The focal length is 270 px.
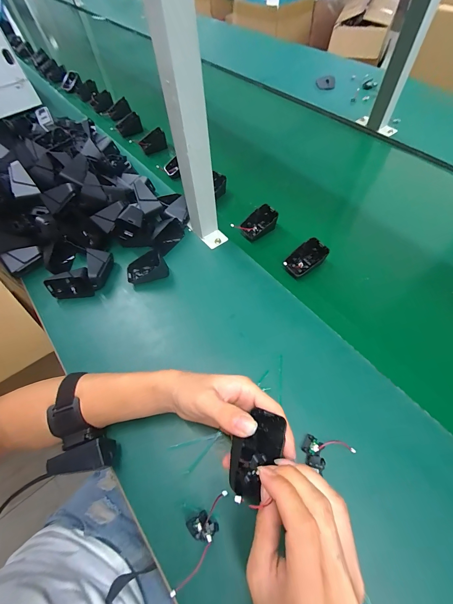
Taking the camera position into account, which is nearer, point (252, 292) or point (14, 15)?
point (252, 292)

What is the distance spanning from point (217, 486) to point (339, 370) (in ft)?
0.722

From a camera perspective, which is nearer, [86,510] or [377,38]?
[86,510]

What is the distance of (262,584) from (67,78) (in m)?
1.272

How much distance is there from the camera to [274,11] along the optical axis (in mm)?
1436

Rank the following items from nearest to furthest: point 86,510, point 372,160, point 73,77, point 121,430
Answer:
point 121,430, point 86,510, point 372,160, point 73,77

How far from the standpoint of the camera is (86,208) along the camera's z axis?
466 millimetres

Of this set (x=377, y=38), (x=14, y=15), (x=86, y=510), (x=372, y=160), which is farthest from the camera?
(x=14, y=15)

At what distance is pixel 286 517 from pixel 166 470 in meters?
0.205

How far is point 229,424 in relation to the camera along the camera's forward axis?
236 mm

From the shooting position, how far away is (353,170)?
0.729 meters

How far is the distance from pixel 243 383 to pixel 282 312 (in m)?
0.181

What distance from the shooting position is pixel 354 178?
2.395 ft

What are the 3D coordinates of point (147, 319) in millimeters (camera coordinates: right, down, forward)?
(-129, 29, 443)

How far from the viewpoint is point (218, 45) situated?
1198 mm

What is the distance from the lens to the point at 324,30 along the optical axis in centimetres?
172.8

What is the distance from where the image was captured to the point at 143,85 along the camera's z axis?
165.3 cm

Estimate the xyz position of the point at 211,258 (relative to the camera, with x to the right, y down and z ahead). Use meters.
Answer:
(-0.029, -0.082, 0.509)

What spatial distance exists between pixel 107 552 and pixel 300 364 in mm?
382

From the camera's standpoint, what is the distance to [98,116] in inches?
32.05

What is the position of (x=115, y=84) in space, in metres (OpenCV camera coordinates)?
(-0.684, -1.347, 1.675)

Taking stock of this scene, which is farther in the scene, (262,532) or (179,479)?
(179,479)

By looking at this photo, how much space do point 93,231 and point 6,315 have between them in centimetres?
20.1
